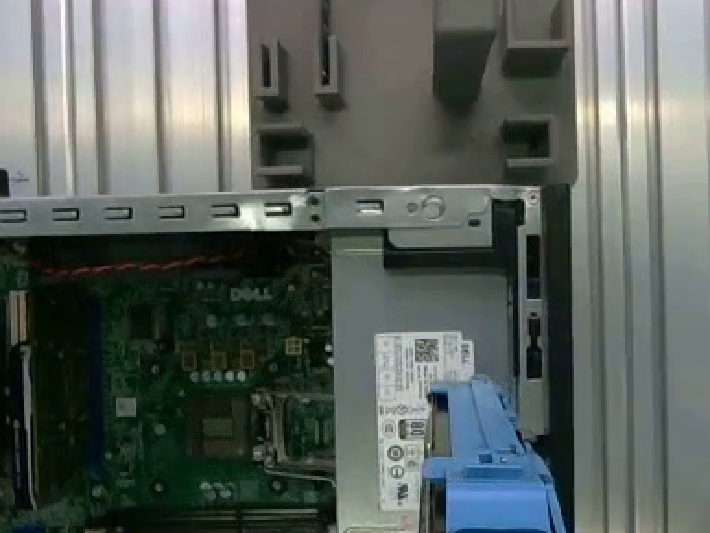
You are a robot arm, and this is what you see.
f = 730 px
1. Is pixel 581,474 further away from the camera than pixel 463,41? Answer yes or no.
yes
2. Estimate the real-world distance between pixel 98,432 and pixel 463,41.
My estimate is 32.3 cm.
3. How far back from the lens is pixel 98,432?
It's 47.2 cm away.
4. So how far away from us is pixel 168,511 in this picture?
Looks like 47.0 cm.
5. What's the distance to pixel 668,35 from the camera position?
Its depth is about 45.7 cm.
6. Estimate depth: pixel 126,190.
It's roughly 49.7 cm from the lens.
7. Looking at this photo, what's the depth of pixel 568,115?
About 45.7 cm from the camera.
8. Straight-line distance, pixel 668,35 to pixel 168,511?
Straight line: 44.2 cm.
